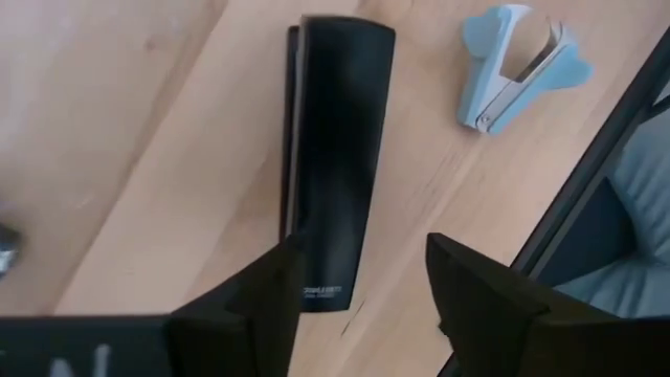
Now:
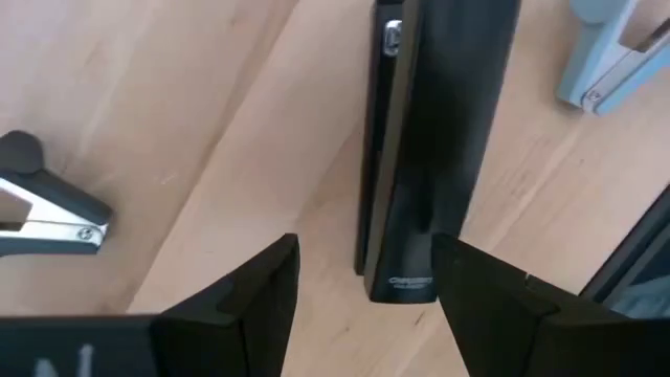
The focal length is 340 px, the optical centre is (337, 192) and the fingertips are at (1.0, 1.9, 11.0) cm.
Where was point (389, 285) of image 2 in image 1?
[303, 298]
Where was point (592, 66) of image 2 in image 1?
[480, 94]
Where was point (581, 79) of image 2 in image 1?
[473, 104]
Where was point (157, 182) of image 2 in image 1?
[72, 206]
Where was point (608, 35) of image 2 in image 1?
[490, 67]
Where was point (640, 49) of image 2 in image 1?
[518, 80]
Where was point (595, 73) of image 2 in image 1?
[484, 100]
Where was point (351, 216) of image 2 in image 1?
[273, 231]
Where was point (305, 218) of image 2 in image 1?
[228, 233]
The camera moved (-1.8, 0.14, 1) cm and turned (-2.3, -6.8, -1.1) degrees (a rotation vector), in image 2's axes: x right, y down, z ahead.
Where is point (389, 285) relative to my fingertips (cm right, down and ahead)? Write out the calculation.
Match in image 1: (303, 298)
Lens distortion: small
Corrected for the turn = (303, 298) rotated by (2.3, 6.8, 1.1) degrees = (342, 282)
Shift in x = 342 - 389 = -47 px
Pixels from centre = 342 - 337 = 5 px
Depth = (focal length · move right - pixels from centre · move ahead) / shift = (340 · (-1.8) - 5 · 1) / (-47) = (-612 - 5) / (-47) = -617 / (-47) = 13.1 cm
Right of the camera = (x - centre x) · depth / focal length = (389 - 337) · 13.1 / 340 = 2.0 cm
Down from the camera = (y - centre y) · depth / focal length = (285 - 192) · 13.1 / 340 = 3.6 cm
Offset = (right, down, depth) - fingertips = (2.0, 3.6, 13.1) - (1.0, 1.9, 11.0) = (1.0, 1.7, 2.1) cm
Is that point where the fingertips would close? no
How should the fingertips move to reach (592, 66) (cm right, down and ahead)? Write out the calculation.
Match in image 1: (480, 94)
Lens distortion: small
Corrected for the turn = (480, 94) rotated by (2.3, 6.8, 1.1) degrees = (535, 76)
Shift in x = 535 - 592 = -57 px
Pixels from centre = 535 - 337 = 198 px
Depth = (focal length · move right - pixels from centre · move ahead) / shift = (340 · (-1.8) - 198 · 1) / (-57) = (-612 - 198) / (-57) = -810 / (-57) = 14.2 cm
Right of the camera ≈ 10.8 cm
Down from the camera ≈ -5.3 cm
Offset = (right, down, depth) - fingertips = (10.8, -5.3, 14.2) - (1.0, 1.9, 11.0) = (9.8, -7.2, 3.2) cm
Is that point where the fingertips would close? no
